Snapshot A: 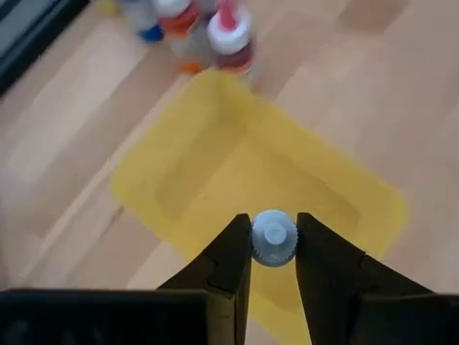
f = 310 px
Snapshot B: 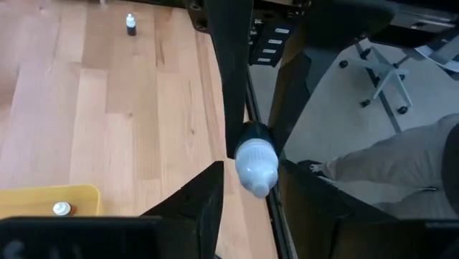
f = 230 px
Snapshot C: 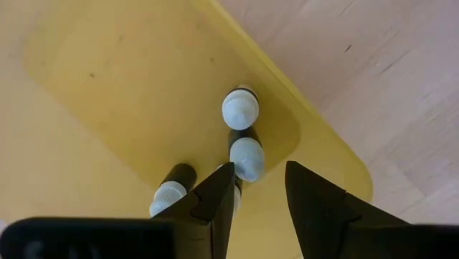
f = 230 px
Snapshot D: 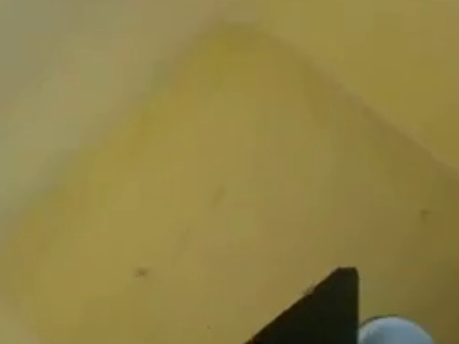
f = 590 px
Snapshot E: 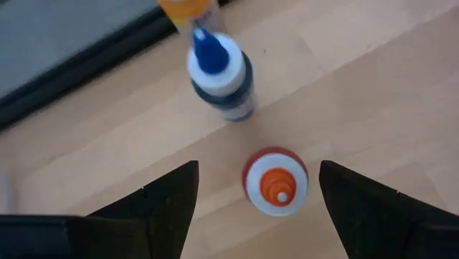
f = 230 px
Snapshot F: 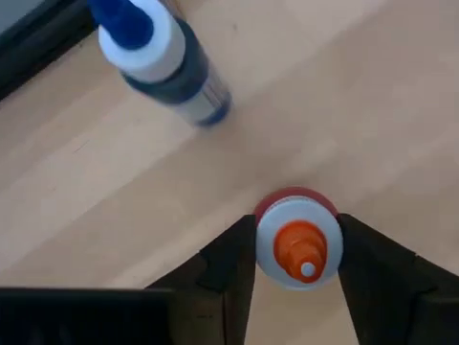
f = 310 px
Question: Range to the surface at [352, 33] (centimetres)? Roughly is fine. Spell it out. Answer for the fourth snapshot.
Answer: Eighteen centimetres.

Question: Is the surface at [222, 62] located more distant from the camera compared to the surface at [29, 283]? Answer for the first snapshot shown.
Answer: No.

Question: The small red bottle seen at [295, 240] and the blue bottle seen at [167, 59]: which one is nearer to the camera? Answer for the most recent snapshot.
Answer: The small red bottle.

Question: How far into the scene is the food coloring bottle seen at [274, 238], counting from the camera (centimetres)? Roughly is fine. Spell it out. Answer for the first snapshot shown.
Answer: Nine centimetres.

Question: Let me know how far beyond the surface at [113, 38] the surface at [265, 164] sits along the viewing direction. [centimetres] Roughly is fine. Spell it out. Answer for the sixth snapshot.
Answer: Nine centimetres.

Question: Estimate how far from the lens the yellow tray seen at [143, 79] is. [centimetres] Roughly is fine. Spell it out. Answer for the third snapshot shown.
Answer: Fourteen centimetres.

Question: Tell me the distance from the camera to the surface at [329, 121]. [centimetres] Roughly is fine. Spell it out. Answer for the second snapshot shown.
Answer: One hundred sixty-five centimetres.

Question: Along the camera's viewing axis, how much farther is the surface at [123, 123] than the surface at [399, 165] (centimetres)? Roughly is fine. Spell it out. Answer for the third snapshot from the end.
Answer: Three centimetres.

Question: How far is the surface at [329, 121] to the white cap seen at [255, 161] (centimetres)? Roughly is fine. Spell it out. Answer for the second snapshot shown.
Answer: One hundred seventy centimetres.

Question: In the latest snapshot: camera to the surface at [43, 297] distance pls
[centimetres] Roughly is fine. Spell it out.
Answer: Four centimetres.

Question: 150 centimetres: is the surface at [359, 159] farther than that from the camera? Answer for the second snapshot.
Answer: No.

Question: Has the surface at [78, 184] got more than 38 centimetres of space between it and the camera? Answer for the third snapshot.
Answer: No.

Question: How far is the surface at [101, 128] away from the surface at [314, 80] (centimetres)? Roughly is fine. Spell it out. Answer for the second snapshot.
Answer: Forty-one centimetres.

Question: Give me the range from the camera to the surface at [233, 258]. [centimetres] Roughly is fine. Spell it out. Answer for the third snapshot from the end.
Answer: Sixteen centimetres.

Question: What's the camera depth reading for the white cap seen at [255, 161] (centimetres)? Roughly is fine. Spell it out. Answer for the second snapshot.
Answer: Nine centimetres.

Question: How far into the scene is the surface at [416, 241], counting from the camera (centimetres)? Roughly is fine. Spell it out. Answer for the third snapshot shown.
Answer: Four centimetres.

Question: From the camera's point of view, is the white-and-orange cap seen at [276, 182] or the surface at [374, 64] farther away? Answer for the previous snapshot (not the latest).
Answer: The surface at [374, 64].

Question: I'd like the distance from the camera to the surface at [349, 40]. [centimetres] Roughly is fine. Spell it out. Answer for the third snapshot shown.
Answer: Thirteen centimetres.

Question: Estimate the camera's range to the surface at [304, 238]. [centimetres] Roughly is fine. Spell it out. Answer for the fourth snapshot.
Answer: Sixteen centimetres.

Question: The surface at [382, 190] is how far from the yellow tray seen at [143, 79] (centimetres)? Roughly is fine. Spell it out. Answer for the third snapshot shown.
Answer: Seventeen centimetres.

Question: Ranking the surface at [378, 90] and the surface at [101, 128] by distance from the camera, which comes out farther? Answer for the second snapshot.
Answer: The surface at [378, 90].

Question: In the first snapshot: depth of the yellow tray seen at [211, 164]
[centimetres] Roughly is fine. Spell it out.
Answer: Thirty centimetres.

